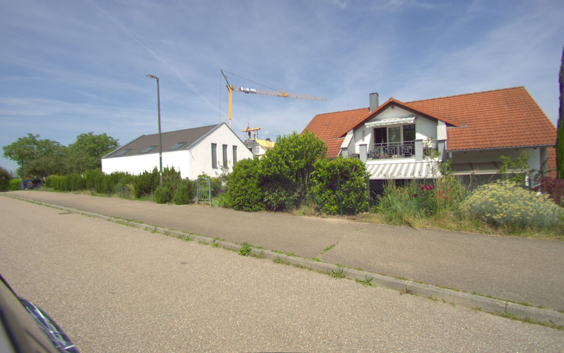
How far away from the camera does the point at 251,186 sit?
1028cm

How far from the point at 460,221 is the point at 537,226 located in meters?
1.28

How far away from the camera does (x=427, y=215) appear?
700 cm

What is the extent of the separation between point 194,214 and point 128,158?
21.6 m

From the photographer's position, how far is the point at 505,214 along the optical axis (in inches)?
227

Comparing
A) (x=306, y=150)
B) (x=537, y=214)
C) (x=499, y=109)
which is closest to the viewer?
(x=537, y=214)

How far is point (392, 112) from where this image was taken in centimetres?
1745

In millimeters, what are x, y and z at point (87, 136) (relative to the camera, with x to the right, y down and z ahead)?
(-31635, -6332, 48888)

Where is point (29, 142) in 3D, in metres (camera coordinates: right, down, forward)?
(-34.44, -4.40, 40.63)

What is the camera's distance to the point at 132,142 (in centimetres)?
3359

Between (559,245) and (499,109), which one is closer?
(559,245)

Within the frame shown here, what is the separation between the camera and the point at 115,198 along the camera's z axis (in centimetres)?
1861

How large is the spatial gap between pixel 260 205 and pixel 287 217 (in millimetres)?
1648

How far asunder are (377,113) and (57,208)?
59.9 ft

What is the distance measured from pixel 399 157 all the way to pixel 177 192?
12.0 meters

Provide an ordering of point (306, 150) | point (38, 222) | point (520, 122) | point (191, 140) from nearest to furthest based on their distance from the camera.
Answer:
point (306, 150) < point (38, 222) < point (520, 122) < point (191, 140)

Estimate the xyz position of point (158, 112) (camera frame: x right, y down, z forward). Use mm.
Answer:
(-5929, -3023, 14566)

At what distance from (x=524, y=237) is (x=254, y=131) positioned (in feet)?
140

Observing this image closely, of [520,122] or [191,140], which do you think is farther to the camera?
[191,140]

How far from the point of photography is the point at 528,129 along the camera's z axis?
13.3 meters

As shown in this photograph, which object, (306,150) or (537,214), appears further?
(306,150)

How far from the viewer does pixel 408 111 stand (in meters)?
16.7

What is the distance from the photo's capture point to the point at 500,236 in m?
5.74
